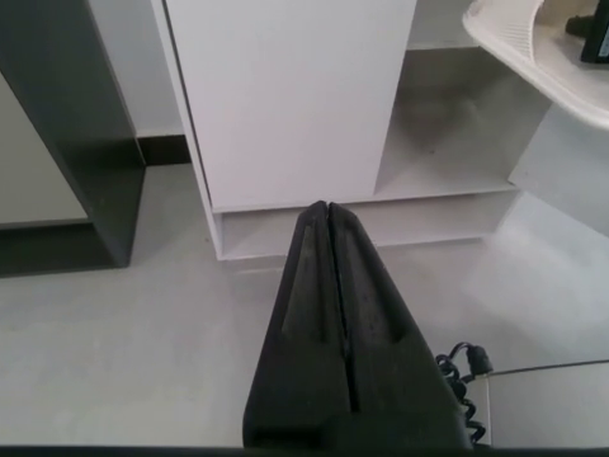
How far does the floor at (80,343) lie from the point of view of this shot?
54.4 cm
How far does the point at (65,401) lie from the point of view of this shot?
49.9 cm
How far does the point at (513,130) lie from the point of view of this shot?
55.3 cm
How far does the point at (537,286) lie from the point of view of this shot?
62.7 cm
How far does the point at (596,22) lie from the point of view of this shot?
26.4 cm
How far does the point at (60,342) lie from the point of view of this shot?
54.4 cm
